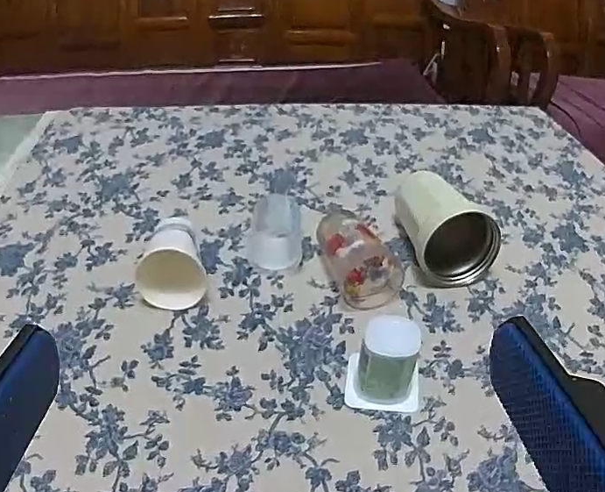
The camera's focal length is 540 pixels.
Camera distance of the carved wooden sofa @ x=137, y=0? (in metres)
I'd estimate 1.437 m.
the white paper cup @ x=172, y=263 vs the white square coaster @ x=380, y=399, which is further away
The white paper cup lies farther out.
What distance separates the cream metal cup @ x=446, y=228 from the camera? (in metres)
Roughly 0.573 m.
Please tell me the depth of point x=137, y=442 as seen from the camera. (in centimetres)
39.5 cm.
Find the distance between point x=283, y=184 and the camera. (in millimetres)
734 mm, roughly.
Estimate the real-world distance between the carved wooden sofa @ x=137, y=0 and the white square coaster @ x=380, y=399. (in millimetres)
1429 mm or so.
